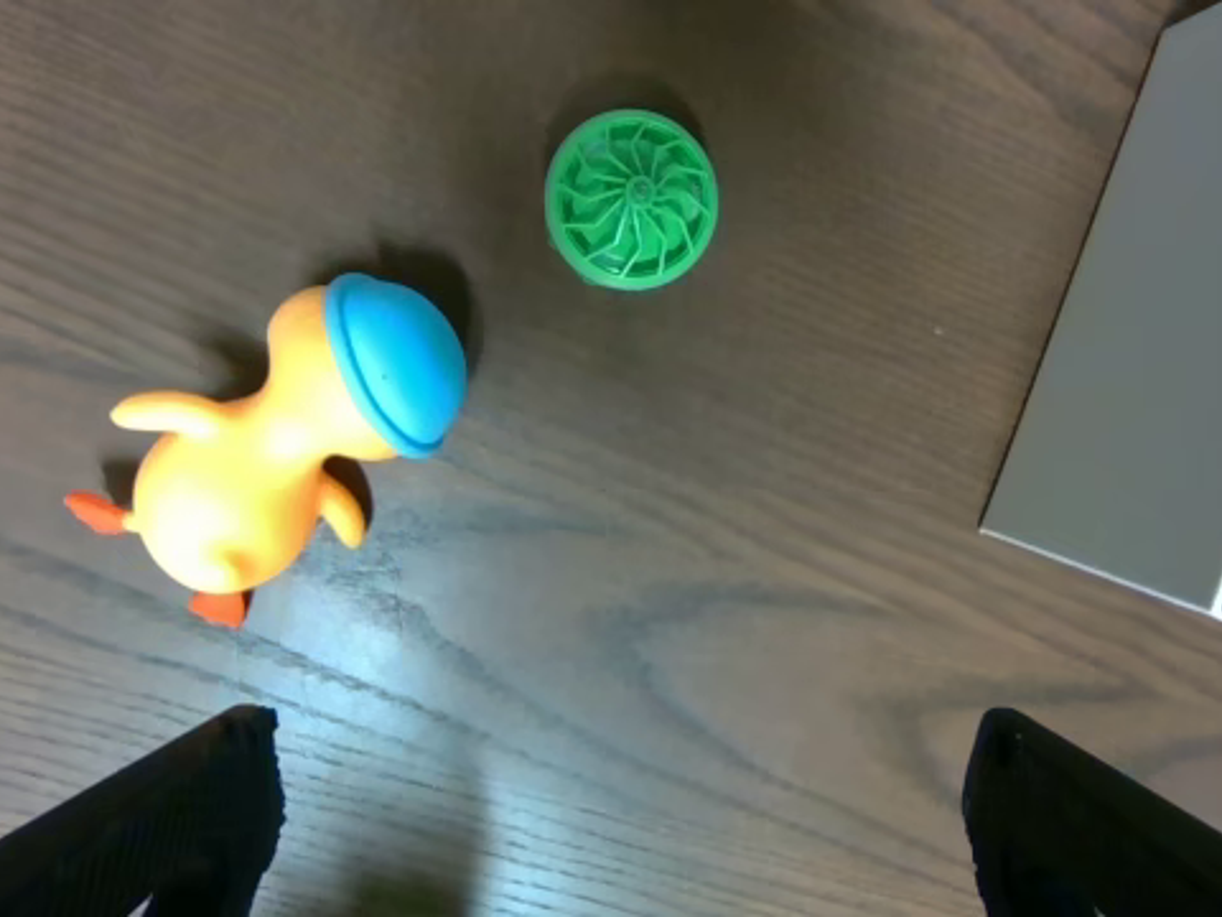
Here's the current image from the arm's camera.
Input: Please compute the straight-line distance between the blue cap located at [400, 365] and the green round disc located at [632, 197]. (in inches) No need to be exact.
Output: Roughly 3 inches.
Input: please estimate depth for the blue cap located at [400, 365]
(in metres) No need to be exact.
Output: Roughly 0.22 metres.
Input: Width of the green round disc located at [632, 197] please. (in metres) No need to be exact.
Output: Roughly 0.05 metres.
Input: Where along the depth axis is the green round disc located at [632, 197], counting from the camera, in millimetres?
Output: Roughly 238 millimetres.
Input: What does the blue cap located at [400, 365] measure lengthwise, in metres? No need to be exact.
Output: Roughly 0.05 metres.
